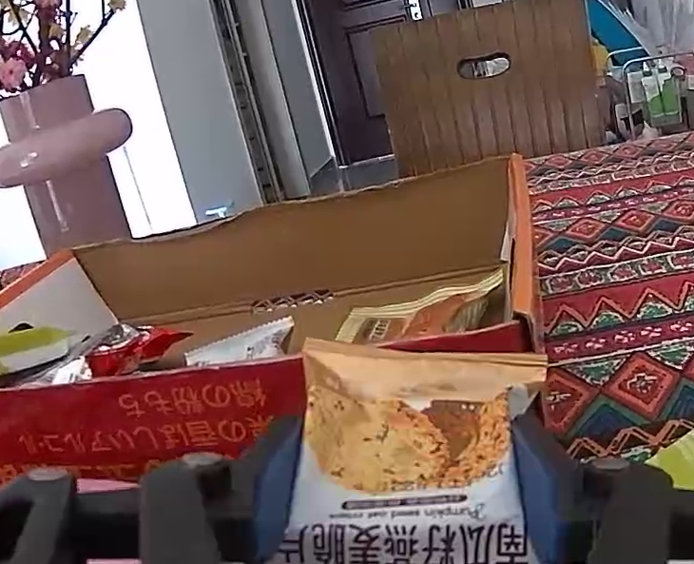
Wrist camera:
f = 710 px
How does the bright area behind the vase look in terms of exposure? It is overexposed, appearing almost pure white.
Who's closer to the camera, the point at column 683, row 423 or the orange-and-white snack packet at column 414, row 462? The orange-and-white snack packet at column 414, row 462
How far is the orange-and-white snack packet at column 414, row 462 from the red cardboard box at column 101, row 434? 16.9 centimetres
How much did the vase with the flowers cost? The photo doesn't show a price for the vase, so I can't tell.
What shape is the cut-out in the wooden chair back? It is an elongated oval.
